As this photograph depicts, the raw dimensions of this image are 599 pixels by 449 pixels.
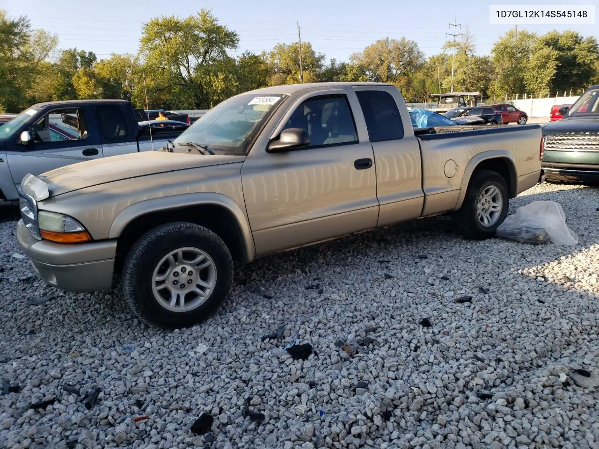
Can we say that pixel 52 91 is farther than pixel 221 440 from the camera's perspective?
Yes

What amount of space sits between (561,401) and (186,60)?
62049 mm

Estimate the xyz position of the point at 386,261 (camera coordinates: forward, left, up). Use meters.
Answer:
(5.02, -0.97, -0.41)

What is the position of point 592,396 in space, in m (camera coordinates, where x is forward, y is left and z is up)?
(2.68, -1.75, -1.02)

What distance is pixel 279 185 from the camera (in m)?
3.88

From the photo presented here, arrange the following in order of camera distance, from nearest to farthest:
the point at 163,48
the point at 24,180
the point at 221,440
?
the point at 221,440, the point at 24,180, the point at 163,48

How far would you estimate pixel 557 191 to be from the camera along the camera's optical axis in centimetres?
849

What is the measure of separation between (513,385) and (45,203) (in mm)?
3427

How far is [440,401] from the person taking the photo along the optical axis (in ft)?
8.80

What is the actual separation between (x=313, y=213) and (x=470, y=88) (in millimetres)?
74057

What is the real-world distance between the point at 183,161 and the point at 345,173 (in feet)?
4.91

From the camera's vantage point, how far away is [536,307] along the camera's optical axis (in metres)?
3.79

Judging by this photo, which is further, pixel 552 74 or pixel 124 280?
pixel 552 74

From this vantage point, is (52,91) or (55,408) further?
(52,91)

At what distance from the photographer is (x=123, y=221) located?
3281mm

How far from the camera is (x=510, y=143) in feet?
18.3

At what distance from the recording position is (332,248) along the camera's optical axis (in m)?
5.46

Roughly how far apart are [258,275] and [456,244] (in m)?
2.49

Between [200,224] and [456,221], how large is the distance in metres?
3.24

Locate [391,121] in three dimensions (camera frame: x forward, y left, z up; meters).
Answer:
(4.70, -0.96, 1.07)

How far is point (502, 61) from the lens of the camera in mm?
66000

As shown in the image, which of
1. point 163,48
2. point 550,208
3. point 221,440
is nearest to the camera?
point 221,440

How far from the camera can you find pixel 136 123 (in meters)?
7.63
